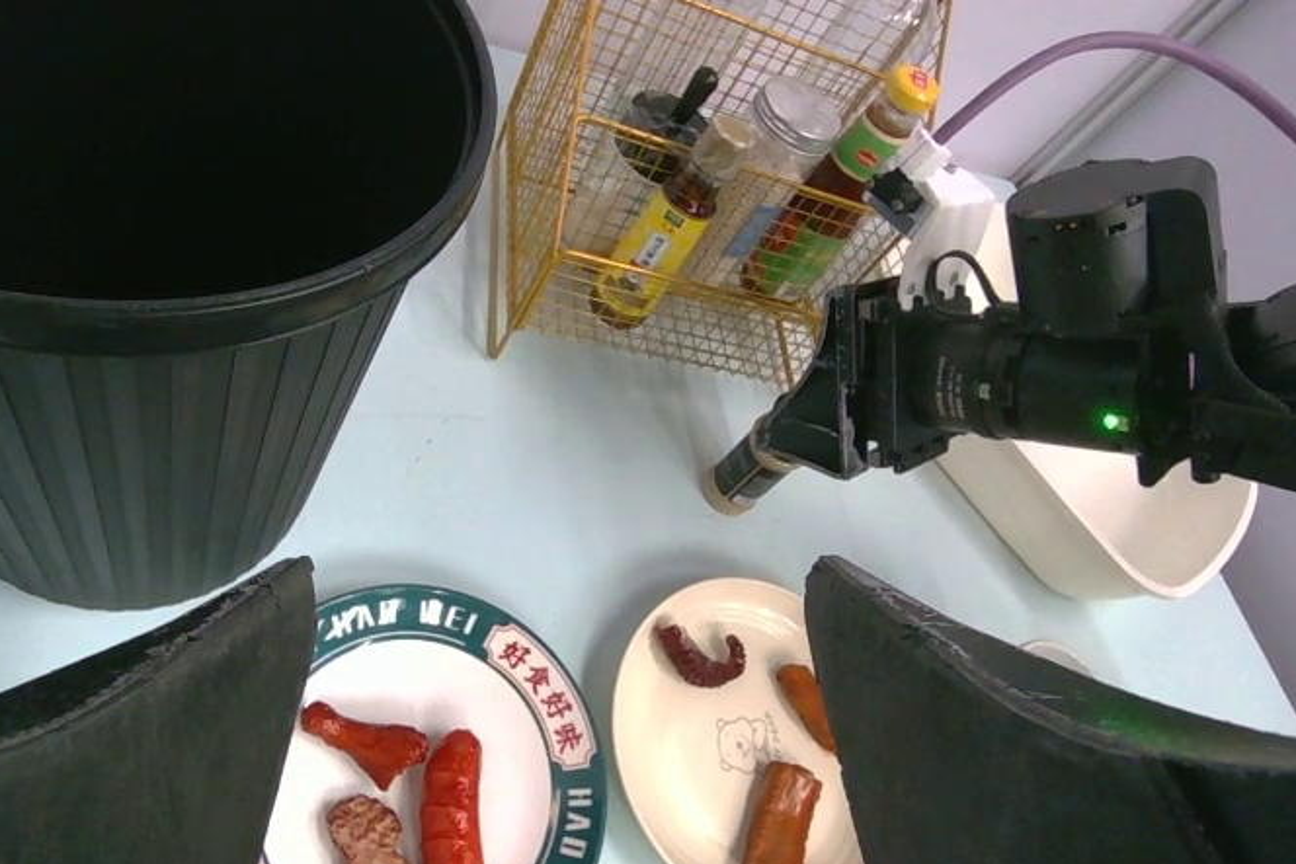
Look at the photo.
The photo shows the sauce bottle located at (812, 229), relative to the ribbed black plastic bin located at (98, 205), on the right.
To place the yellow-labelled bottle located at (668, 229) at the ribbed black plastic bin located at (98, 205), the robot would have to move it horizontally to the left in the image.
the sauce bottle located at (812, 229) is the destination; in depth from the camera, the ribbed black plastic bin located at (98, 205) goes farther
